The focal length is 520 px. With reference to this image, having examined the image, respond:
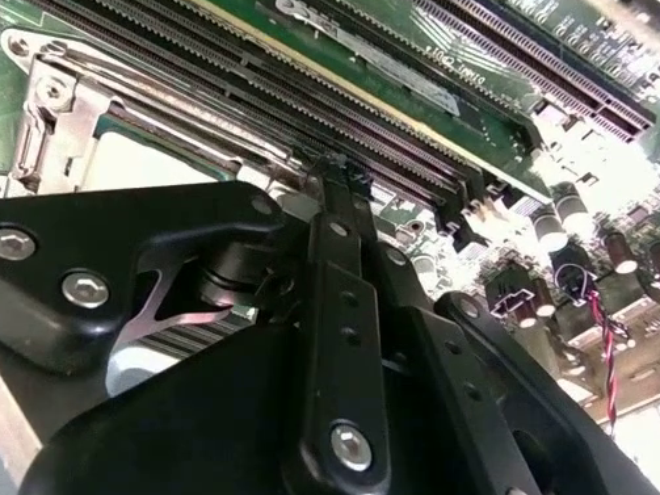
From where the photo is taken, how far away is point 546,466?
3.68 inches

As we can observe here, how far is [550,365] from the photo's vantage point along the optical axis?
18.4 cm

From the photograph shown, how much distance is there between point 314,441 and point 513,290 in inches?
5.15

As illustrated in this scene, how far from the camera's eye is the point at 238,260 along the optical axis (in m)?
0.105

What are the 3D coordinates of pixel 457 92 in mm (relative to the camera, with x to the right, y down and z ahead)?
(31, -38, 128)

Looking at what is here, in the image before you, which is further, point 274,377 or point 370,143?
point 370,143

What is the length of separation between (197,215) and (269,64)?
5.2 centimetres

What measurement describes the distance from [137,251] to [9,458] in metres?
0.033

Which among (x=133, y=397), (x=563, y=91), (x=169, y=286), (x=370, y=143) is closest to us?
(x=133, y=397)

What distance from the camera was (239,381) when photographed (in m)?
0.073

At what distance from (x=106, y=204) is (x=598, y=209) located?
0.142 meters

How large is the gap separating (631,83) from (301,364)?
0.114 m

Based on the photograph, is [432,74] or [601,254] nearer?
[432,74]

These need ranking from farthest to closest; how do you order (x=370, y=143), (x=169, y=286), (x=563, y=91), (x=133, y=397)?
1. (x=370, y=143)
2. (x=563, y=91)
3. (x=169, y=286)
4. (x=133, y=397)

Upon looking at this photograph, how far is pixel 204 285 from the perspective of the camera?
0.107 meters

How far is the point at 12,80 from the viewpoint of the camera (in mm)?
137

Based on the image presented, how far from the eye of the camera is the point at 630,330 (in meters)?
0.179

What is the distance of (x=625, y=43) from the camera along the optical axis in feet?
0.416

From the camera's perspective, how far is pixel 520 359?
10.8 centimetres

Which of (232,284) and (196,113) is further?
(196,113)

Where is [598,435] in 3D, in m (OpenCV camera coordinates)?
(0.047, 0.033, 0.094)

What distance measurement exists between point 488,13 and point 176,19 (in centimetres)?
7.2

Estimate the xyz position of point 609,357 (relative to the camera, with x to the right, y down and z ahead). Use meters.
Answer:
(0.083, 0.033, 0.162)
